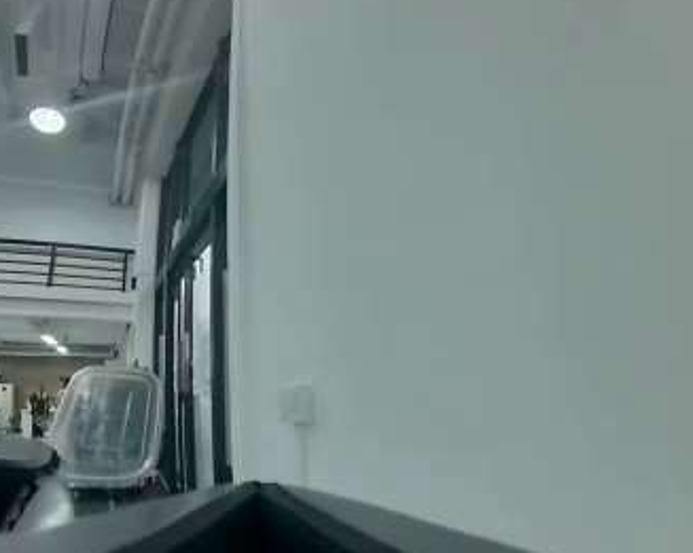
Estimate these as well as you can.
From this vantage point, how far off is the spot at pixel column 331, row 113? Answer: About 74.4cm.
From this vantage point, how far off is the spot at pixel column 405, row 164? Answer: About 56.1cm.
From this vantage point, how far off is the spot at pixel column 312, row 64? Answer: About 83.5cm.
From this vantage point, how far off is the spot at pixel column 90, row 170? Answer: About 410.2cm.
From this vantage point, how far off is the spot at pixel column 7, row 193? Answer: About 323.2cm.
From this vantage point, how far off is the spot at pixel column 342, row 234? Answer: About 66.7cm.
Let me know the depth of the spot at pixel column 47, row 289. Answer: About 333.0cm.
